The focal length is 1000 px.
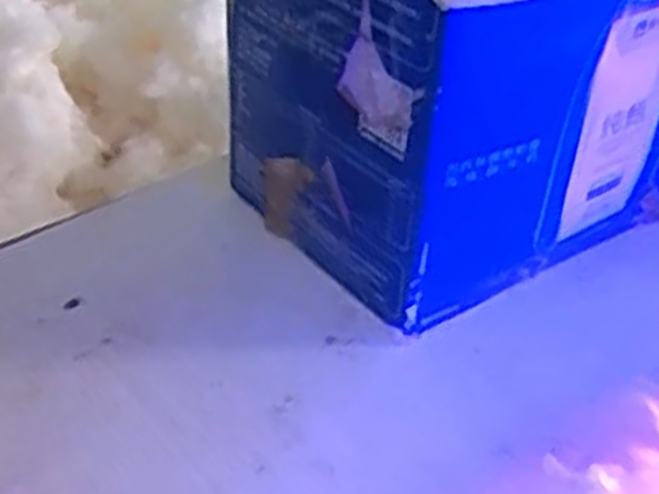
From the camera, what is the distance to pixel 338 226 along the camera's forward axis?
521 millimetres

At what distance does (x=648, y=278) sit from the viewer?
0.554 m

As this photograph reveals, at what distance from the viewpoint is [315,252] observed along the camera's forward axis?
0.554 meters

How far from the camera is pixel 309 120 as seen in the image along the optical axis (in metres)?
0.513

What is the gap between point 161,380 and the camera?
48.7 cm

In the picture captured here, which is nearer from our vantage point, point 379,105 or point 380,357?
point 379,105

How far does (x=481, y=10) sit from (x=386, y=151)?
0.283 ft

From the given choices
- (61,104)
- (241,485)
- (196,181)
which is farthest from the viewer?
(61,104)

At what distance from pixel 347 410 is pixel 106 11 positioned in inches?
28.83

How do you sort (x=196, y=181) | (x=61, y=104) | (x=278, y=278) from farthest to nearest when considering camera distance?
1. (x=61, y=104)
2. (x=196, y=181)
3. (x=278, y=278)

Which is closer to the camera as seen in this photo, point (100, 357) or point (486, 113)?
point (486, 113)

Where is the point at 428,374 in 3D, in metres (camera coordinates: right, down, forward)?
(0.048, 0.063, 0.501)

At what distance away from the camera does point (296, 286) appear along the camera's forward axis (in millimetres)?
550

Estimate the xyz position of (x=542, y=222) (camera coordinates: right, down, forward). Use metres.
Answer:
(0.107, -0.013, 0.516)

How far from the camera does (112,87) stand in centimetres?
107.5

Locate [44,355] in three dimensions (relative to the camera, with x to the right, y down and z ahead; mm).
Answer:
(-144, 55, 497)

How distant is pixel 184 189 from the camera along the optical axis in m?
0.615

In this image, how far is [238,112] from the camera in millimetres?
570

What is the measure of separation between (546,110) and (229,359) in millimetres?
195

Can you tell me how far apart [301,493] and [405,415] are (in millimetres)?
67

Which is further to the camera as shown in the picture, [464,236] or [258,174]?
[258,174]

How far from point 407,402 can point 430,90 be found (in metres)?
0.151

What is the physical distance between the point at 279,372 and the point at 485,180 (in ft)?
0.449
